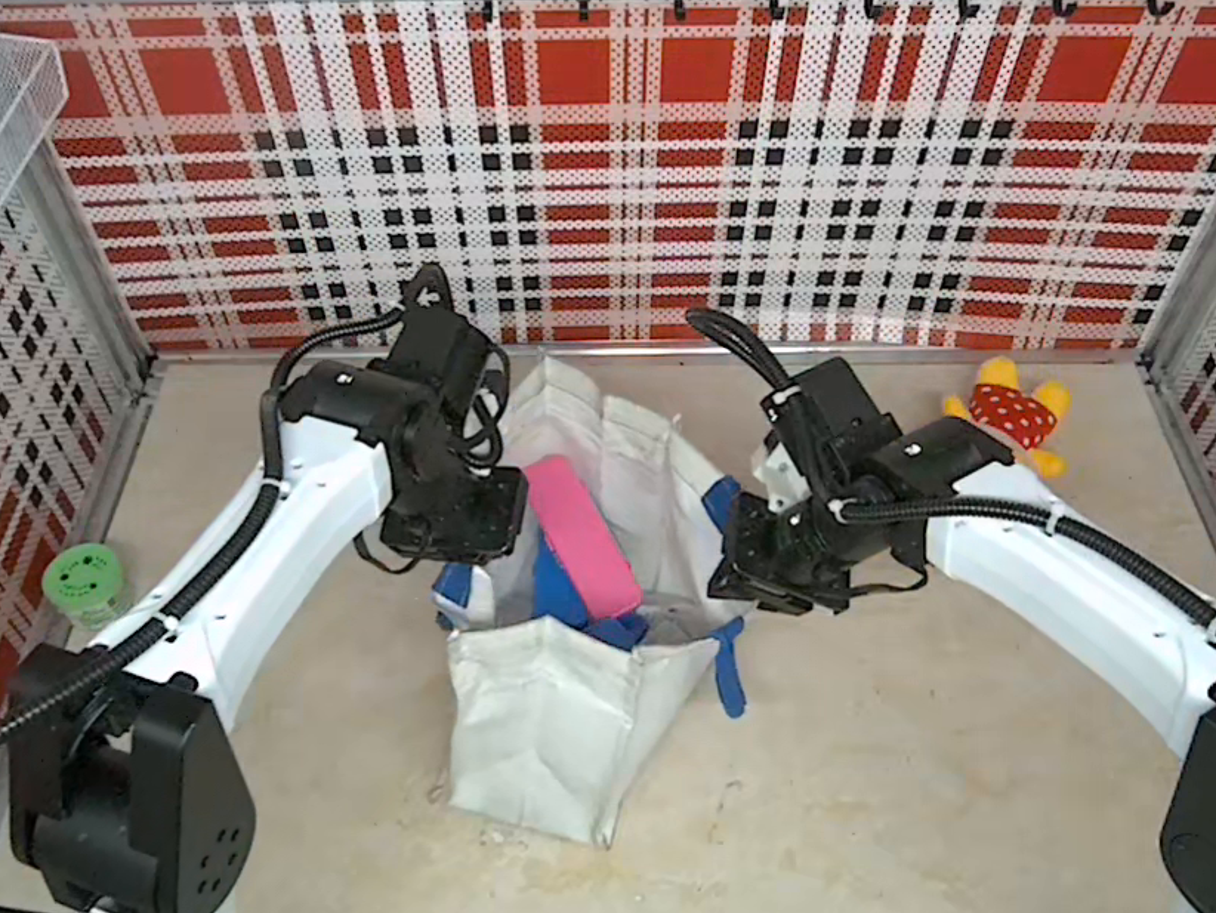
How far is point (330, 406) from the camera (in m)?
0.611
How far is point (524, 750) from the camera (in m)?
0.867
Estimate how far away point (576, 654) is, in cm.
75.0
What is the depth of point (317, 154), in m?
1.079
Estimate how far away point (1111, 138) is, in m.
1.065
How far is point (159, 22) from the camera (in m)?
0.960
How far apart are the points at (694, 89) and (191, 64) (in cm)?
46.6
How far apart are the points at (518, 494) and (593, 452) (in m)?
0.180
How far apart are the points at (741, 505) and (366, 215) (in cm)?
58.4
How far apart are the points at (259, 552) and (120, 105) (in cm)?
68.5
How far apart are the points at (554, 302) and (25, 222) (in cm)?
54.8
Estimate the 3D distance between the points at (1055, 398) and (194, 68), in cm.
90.0
